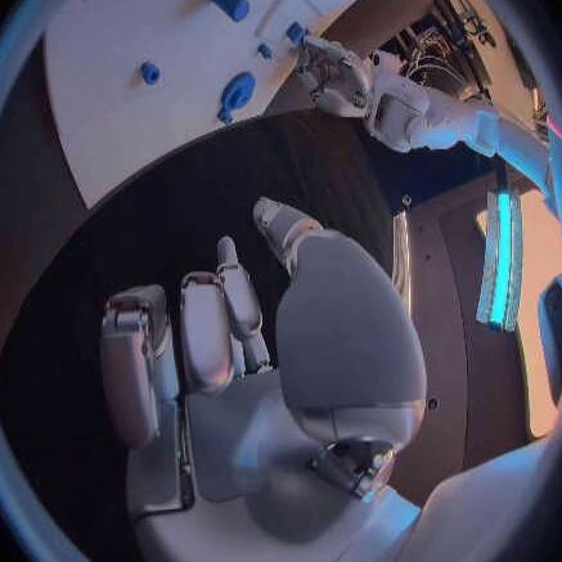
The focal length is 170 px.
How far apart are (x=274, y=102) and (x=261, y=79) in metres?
0.15

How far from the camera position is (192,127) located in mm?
205

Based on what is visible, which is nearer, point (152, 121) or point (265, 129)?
point (152, 121)

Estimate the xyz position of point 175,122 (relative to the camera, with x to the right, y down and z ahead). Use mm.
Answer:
(-141, -170, 166)

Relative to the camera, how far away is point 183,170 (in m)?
0.23

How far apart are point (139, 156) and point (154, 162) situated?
4.1cm

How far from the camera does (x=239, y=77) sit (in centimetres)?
17.9

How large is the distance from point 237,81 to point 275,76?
11.6 centimetres

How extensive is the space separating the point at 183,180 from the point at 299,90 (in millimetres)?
391

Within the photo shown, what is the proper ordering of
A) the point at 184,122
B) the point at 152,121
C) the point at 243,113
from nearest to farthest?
the point at 152,121
the point at 184,122
the point at 243,113

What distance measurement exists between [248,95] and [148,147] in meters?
0.17

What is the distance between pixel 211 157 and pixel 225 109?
8.1cm

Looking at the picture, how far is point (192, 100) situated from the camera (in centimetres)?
15.7

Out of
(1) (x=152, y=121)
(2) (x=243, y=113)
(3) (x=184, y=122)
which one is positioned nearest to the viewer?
(1) (x=152, y=121)

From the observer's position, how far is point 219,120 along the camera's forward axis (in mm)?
242

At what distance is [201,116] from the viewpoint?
199 millimetres

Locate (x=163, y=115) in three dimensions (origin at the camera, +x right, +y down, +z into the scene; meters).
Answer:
(-0.140, -0.159, 0.139)

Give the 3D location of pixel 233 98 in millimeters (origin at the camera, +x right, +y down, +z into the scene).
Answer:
(-72, -226, 201)

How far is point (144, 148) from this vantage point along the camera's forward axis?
15.3cm

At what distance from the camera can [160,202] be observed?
0.21 meters

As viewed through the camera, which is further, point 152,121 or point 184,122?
point 184,122

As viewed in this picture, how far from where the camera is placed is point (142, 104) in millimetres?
101

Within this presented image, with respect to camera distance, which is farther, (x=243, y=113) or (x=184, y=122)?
(x=243, y=113)
